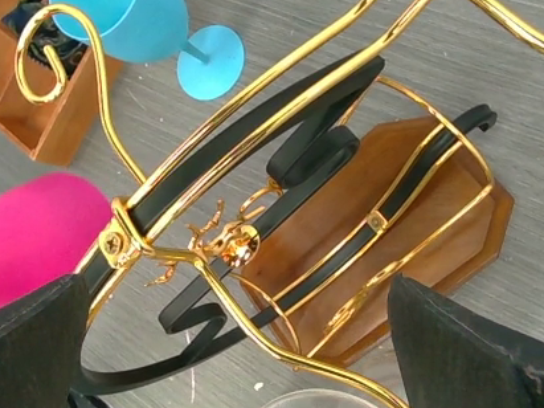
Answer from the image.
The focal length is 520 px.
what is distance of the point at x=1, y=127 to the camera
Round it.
approx. 55cm
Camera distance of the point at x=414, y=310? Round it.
approx. 13cm
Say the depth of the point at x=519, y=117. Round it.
approx. 40cm
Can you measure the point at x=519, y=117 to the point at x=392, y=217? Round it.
approx. 12cm
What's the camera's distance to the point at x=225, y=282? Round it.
approx. 48cm
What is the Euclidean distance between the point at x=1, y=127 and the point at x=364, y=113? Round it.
approx. 39cm
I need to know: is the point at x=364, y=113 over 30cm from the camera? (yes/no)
yes
